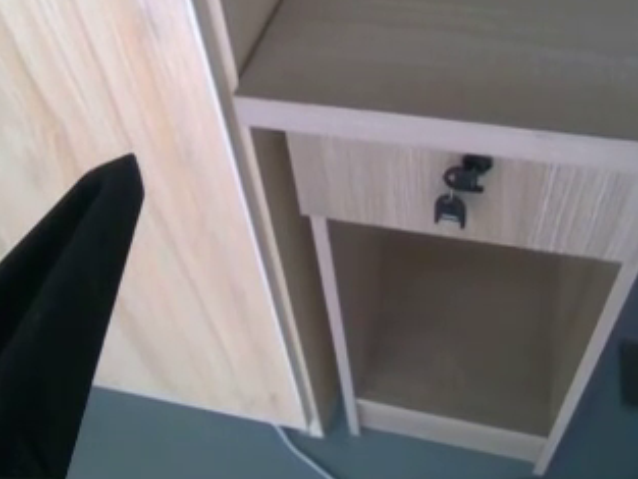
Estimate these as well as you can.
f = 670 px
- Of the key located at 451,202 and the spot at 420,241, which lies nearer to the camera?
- the key located at 451,202
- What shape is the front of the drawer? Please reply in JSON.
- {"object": "drawer front", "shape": "rectangle"}
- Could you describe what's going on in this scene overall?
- The camera looks down at a pale wood-effect cabinet with a lockable drawer above an open, empty compartment. A large light wooden panel stands to its left, and a dark pointed shape reaches in from the left edge of the picture.
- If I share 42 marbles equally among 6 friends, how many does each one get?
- Each friend gets 7 marbles.
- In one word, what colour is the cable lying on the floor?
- White
